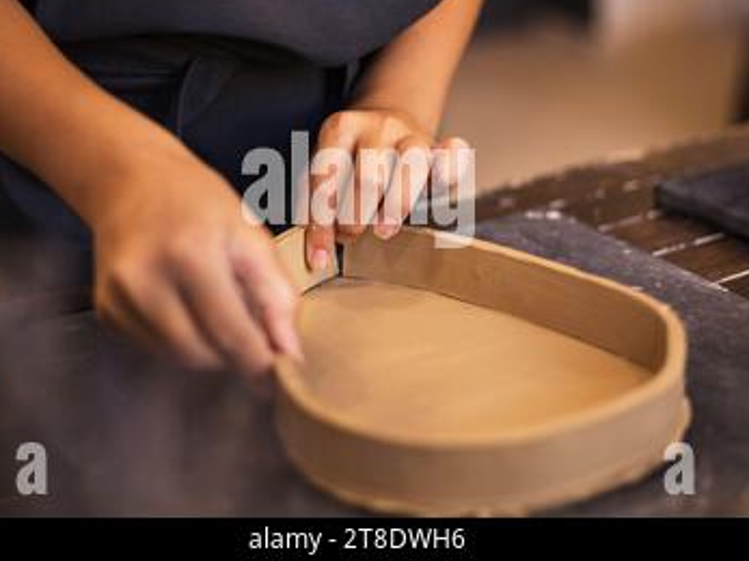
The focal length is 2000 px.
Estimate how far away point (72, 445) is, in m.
1.025
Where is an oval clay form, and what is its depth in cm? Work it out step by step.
Position in the image: (475, 376)
Opposite edges: (281, 363), (683, 393)
Span in pixels = sqrt((683 - 281)^2 + (393 - 363)^2) = 403 px
True span: about 21.0 cm
Distance = focal length * true span / span in pixels = 2000 * 21.0 / 403 = 104.2 cm
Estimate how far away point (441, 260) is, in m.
1.130
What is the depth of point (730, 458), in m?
0.993
